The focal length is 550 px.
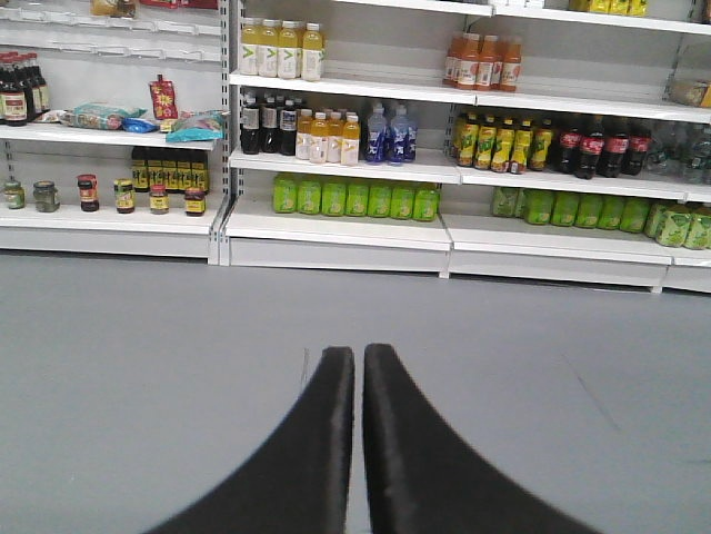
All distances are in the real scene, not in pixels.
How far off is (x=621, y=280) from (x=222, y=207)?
164.0 cm

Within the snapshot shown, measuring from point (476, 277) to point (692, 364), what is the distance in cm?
79.4

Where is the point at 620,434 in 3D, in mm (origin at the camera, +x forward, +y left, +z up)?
(1481, -715, -495)

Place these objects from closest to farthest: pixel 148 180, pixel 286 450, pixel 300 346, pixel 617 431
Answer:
pixel 286 450 < pixel 617 431 < pixel 300 346 < pixel 148 180

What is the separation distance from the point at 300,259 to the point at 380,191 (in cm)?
42.6

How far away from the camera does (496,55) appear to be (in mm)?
2084

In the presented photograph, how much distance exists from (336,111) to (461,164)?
54.0 centimetres

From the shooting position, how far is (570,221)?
2.341 meters

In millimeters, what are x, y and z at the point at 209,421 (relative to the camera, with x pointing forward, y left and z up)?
(1405, 363, -437)

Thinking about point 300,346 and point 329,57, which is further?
point 329,57

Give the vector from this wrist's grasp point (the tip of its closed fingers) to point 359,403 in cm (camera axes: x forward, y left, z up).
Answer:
(62.0, -0.9, -17.7)

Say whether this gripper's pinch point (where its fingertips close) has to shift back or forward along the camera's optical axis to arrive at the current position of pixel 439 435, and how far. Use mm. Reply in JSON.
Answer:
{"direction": "back", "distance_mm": 38}

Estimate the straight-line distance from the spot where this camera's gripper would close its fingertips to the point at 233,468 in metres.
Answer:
1.276

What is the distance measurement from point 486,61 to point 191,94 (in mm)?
1177

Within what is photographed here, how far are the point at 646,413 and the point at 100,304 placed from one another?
67.64 inches

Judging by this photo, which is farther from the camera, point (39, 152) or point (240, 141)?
point (39, 152)

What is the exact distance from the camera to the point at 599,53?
2.238 m

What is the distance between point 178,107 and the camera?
2.296m

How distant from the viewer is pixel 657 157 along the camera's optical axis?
2.325m

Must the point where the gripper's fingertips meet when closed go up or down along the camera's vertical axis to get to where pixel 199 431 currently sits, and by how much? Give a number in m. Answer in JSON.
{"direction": "down", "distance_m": 0.421}

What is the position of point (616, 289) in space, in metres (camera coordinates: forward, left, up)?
(2.249, -1.069, -0.166)

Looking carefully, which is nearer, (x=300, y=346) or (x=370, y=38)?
(x=300, y=346)

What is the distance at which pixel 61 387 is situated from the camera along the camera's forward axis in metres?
1.476

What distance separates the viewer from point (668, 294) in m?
2.257

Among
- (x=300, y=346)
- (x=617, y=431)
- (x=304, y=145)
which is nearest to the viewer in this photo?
(x=617, y=431)

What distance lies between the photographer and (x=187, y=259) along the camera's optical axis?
2175 millimetres

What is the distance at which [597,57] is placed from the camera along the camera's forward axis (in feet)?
7.356
